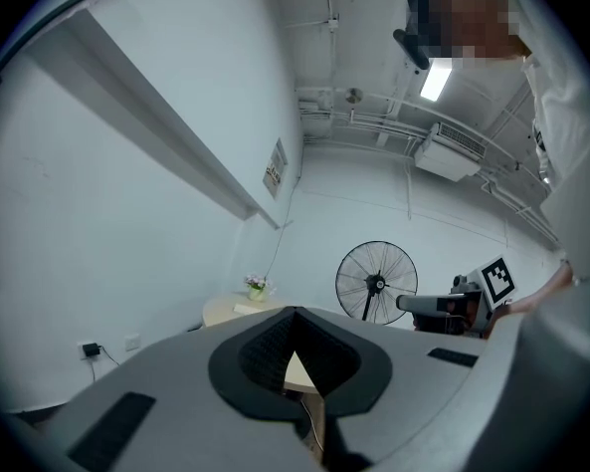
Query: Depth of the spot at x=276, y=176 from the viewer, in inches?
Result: 62.5 in
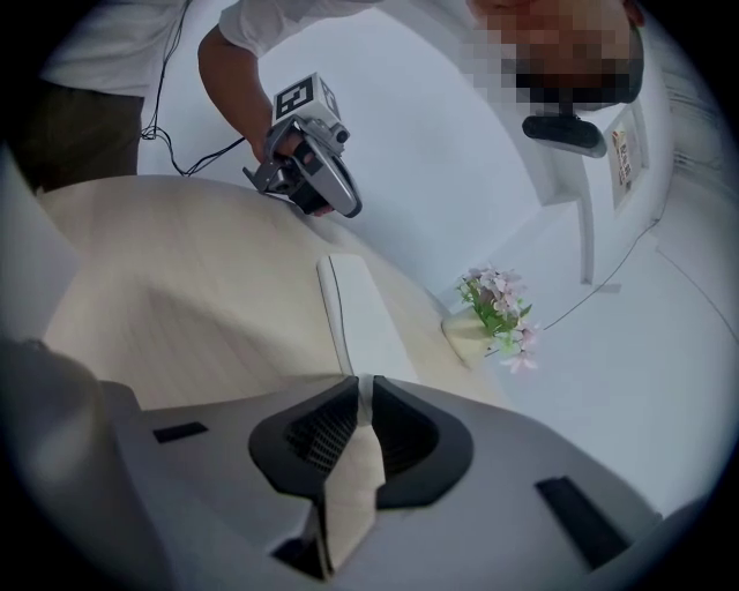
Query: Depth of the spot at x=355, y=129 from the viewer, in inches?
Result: 15.2 in
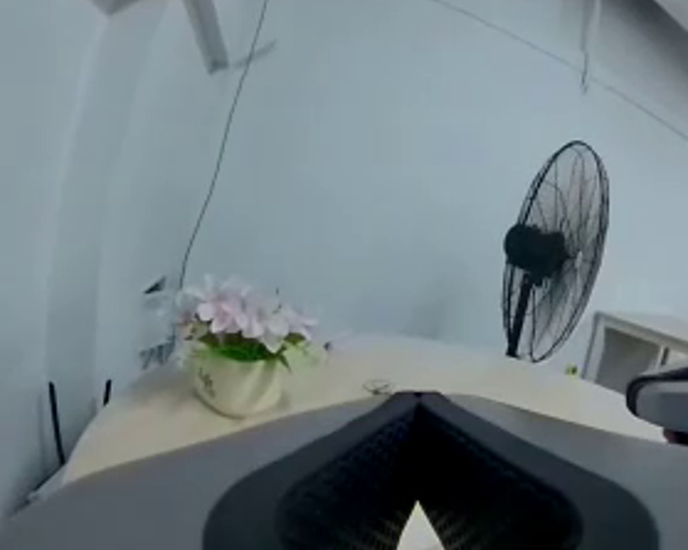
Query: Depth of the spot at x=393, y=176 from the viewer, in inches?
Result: 58.6 in
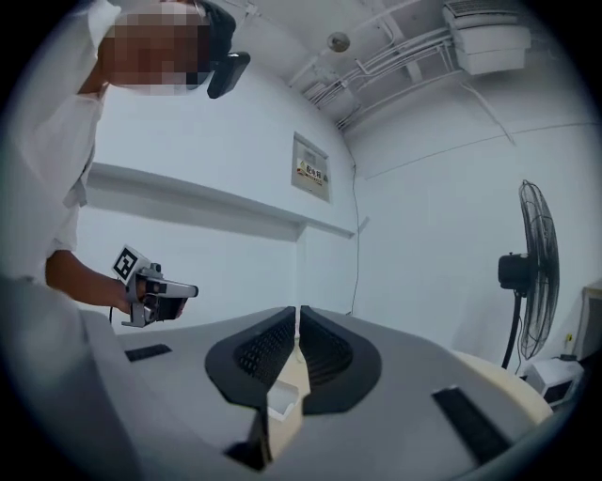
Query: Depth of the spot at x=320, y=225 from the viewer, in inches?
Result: 43.7 in
